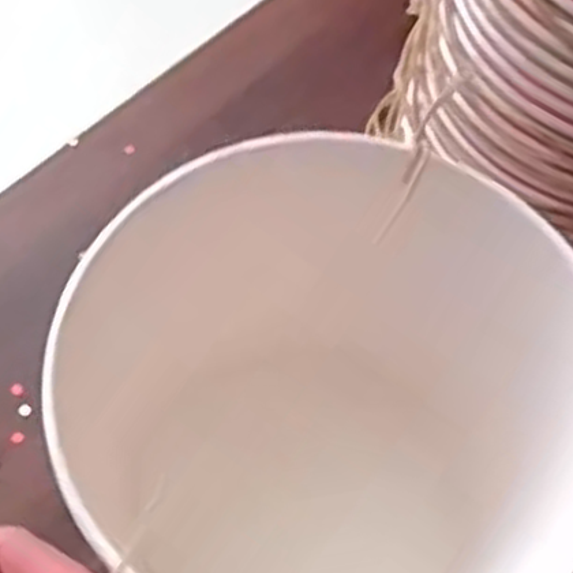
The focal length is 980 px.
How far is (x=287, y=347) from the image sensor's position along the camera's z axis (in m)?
0.355

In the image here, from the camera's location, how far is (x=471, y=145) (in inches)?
16.51

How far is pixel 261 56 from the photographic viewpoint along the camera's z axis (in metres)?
0.540

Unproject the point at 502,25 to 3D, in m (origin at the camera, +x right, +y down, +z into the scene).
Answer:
(0.080, -0.098, 0.387)

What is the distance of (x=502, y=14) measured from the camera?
0.385 meters

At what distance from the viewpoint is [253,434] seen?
0.351 metres

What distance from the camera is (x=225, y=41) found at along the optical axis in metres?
0.544

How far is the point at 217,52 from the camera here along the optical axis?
539 mm

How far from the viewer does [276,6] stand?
0.565 meters

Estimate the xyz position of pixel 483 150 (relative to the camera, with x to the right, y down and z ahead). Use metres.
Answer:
(0.080, -0.055, 0.418)

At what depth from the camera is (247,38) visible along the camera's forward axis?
1.797 feet

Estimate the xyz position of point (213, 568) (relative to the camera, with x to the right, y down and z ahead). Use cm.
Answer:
(-2.6, 9.9, 34.0)
